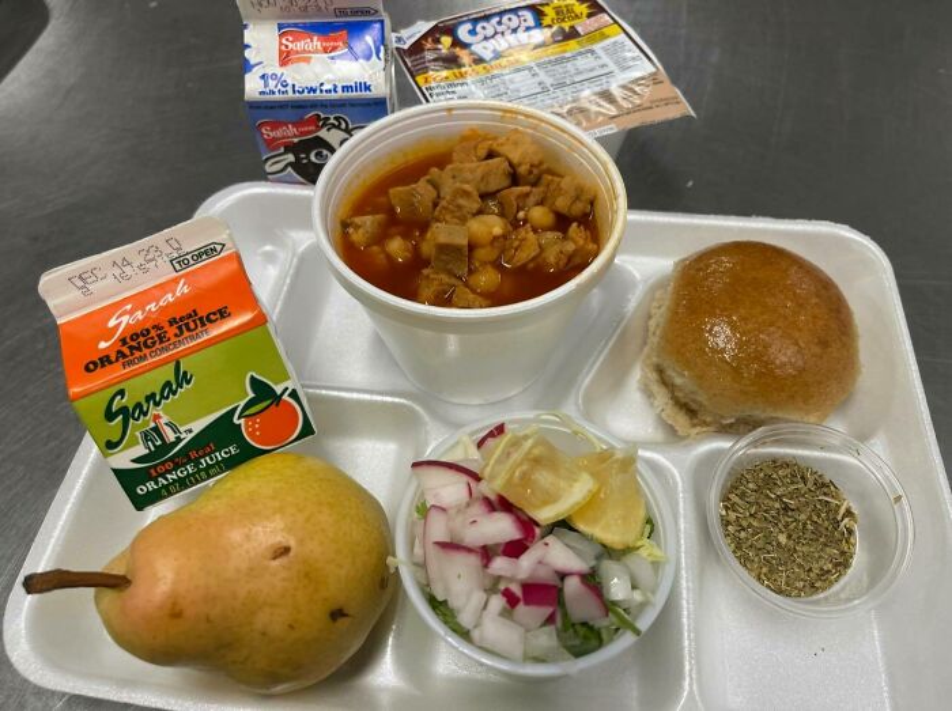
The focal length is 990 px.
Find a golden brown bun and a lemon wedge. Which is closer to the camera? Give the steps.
Golden brown bun: at (748, 340), depth ~ 32.8 cm
Lemon wedge: at (537, 476), depth ~ 28.1 cm
Depths: 28.1 < 32.8
Closer: lemon wedge
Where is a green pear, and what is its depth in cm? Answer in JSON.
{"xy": [256, 577], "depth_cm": 26.6}
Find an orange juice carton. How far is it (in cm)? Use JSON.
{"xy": [173, 359], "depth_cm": 28.1}
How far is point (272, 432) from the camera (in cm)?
30.2
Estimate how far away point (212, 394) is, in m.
0.29
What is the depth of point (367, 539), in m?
0.29
